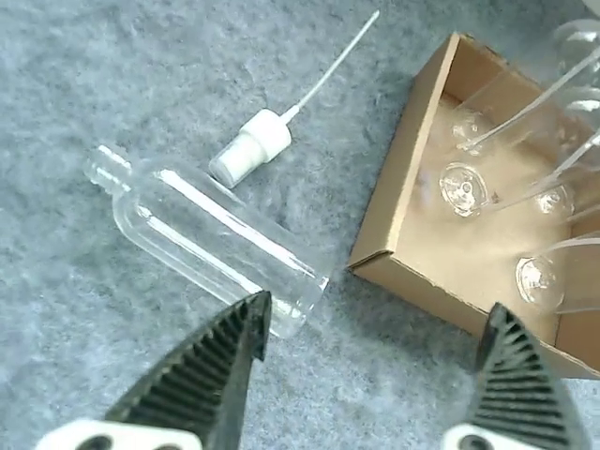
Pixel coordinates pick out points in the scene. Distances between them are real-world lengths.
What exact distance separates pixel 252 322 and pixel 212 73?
16.8 cm

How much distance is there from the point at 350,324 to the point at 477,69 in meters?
0.18

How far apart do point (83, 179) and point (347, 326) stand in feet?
0.48

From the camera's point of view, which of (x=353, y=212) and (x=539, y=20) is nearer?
(x=353, y=212)

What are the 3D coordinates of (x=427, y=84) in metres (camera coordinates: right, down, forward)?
(0.068, -0.083, 0.249)

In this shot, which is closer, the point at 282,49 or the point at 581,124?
the point at 581,124

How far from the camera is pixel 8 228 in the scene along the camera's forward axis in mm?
180

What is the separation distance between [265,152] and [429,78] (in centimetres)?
11.1

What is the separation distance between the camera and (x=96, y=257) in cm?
18.8

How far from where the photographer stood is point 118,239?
0.633 feet

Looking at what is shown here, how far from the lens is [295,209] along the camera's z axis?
22.7cm

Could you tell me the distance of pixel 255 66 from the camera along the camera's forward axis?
24.4 centimetres

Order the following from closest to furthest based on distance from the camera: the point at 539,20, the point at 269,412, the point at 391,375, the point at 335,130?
the point at 269,412
the point at 391,375
the point at 335,130
the point at 539,20

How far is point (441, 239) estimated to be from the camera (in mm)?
253

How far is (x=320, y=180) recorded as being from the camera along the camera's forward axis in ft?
0.78

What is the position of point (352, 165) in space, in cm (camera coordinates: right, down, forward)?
(2.5, -3.5, 24.8)

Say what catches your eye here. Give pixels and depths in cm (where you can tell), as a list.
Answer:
- cardboard box (411,161): 21.1 cm
- clear uncapped bottle (208,234)

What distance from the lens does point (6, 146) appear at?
0.19 m
